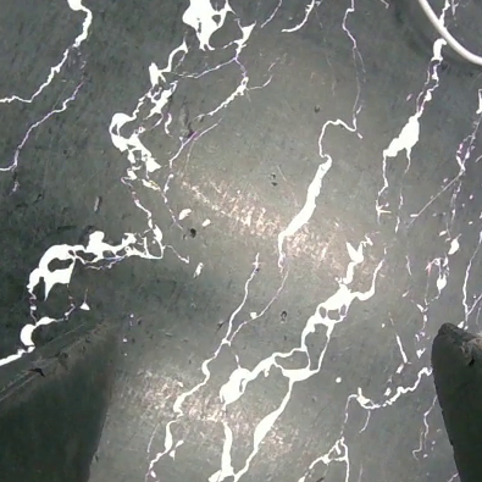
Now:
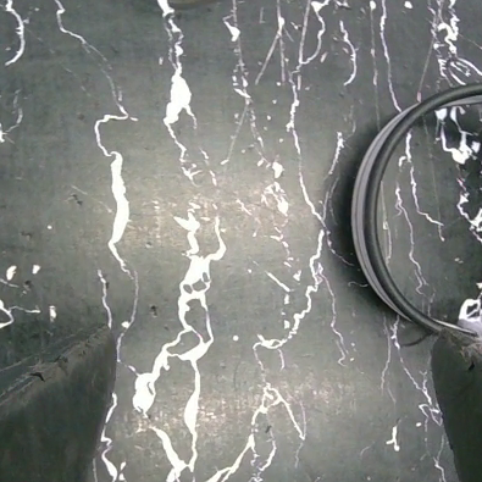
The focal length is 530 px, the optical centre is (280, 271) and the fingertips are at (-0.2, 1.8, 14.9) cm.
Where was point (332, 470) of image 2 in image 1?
out of view
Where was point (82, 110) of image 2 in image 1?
[321, 104]
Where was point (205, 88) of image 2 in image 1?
[432, 141]
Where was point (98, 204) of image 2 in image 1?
[289, 194]
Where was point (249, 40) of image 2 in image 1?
out of view
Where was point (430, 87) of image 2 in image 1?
out of view
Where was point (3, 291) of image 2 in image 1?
[168, 226]
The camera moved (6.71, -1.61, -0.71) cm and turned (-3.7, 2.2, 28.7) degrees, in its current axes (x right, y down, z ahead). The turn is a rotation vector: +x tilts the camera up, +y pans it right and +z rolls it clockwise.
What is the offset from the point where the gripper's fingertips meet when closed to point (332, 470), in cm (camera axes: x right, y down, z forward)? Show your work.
In image 1: out of view, so can't triangulate
Depth ≈ 32.3 cm
Right of the camera = (x - centre x) × depth / focal length = (332 - 280) × 32.3 / 530 = 3.2 cm
Down from the camera = (y - centre y) × depth / focal length = (470 - 271) × 32.3 / 530 = 12.1 cm
From the fingertips = (right, down, depth) - fingertips = (3.2, 12.1, 32.3) - (-0.2, 1.8, 14.9) = (3.4, 10.3, 17.4) cm
Would the fingertips close on that exact spot? no
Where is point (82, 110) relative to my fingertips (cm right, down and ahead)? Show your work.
In image 1: (321, 104)
Lens distortion: small
Corrected for the turn = (321, 104) rotated by (3.7, -2.2, -28.7) degrees = (206, 73)
Parallax in x = 206 - 82 = 124 px
Pixels from centre = 206 - 280 = -74 px
Depth = (focal length × move right - pixels from centre × move ahead) / parallax = (530 × 6.71 - (-74) × (-0.71)) / 124 = (3556.3 - 52.54) / 124 = 3503.76 / 124 = 28.3 cm
Right of the camera ≈ -10.7 cm
Down from the camera ≈ -8.7 cm
From the fingertips = (right, down, depth) - fingertips = (-10.7, -8.7, 28.3) - (-0.2, 1.8, 14.9) = (-10.5, -10.5, 13.4) cm
Would the fingertips close on that exact spot? no
